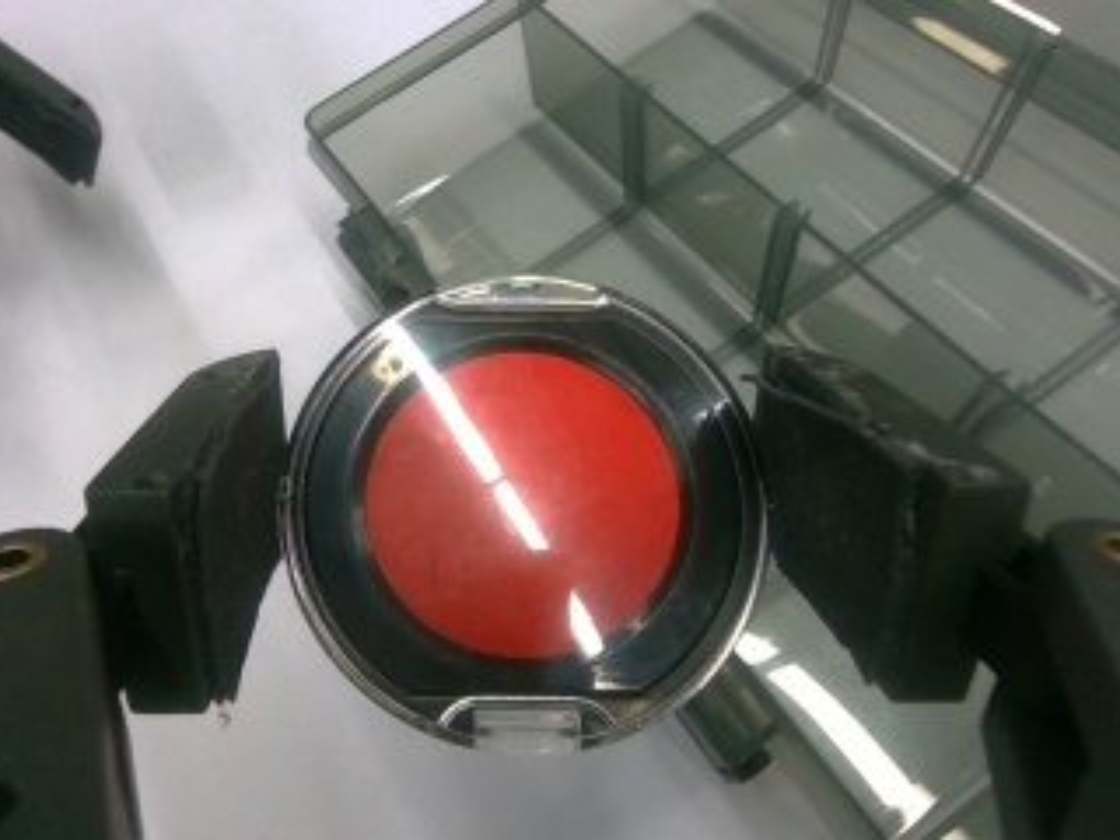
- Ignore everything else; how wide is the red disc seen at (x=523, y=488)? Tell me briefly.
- Approximately 1.5 in.
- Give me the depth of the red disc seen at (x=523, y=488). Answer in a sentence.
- I'd estimate 3.5 in.
